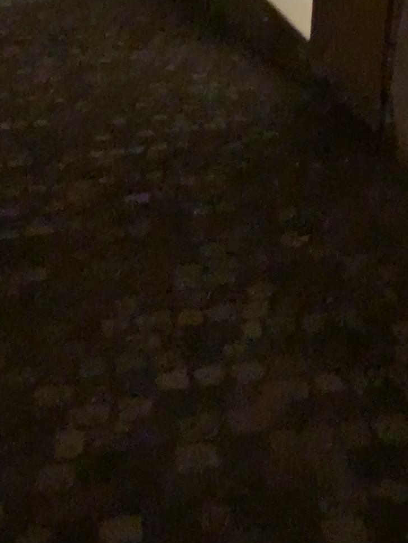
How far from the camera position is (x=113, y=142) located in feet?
12.4

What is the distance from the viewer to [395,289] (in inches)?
99.4

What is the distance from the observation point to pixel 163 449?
6.32ft

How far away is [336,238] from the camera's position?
2829mm

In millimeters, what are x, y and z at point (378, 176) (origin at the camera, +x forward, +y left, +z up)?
(3309, -640, 349)

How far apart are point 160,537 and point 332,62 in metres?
2.76

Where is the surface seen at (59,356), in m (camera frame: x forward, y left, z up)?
(2.30, 0.37, -0.22)

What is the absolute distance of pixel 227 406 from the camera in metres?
2.06

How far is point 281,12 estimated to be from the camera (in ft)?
15.7

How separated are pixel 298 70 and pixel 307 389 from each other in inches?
106

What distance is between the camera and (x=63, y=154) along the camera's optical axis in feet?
12.1

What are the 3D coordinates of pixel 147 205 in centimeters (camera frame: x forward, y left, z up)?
(315, 20, 23)

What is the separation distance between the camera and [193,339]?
2333 mm

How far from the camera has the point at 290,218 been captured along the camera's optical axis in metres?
2.99
